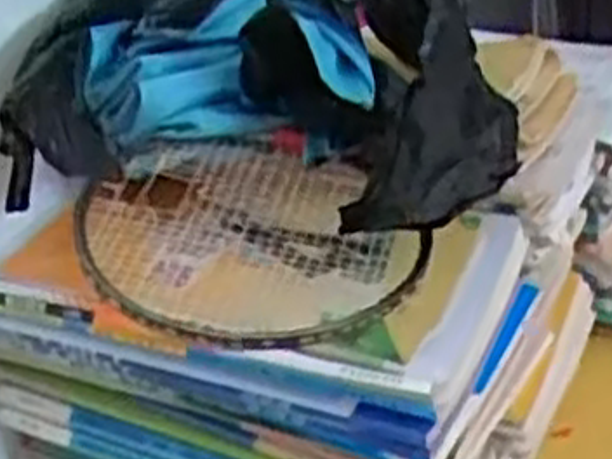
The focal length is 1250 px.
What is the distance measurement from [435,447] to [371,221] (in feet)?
0.418

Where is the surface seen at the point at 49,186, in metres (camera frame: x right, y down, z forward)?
(-0.154, -0.025, 0.746)

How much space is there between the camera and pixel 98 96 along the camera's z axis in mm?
791

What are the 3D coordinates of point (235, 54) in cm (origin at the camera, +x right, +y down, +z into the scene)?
(-4.6, -11.3, 81.4)

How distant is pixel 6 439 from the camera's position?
0.798 m

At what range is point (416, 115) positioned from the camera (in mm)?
776

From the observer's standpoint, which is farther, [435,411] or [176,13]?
[176,13]

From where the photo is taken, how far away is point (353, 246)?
695mm

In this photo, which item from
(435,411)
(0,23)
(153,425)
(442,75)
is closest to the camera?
(435,411)

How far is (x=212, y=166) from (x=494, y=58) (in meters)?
0.264

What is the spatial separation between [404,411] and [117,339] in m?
0.175

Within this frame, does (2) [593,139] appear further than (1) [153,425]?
Yes

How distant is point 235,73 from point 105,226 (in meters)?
0.169

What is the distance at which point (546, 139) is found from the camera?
0.886 metres

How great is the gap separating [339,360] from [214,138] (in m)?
0.196

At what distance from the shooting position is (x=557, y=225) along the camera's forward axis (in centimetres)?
86.9

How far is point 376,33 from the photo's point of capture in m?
0.985

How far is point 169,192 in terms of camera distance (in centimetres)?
73.2

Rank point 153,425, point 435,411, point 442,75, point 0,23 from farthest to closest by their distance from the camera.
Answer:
point 0,23
point 442,75
point 153,425
point 435,411

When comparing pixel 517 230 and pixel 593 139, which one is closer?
pixel 517 230

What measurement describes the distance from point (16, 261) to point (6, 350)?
0.056 meters

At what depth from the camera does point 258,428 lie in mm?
706

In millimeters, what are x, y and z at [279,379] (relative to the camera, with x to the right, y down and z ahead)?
(-14, 80, 665)
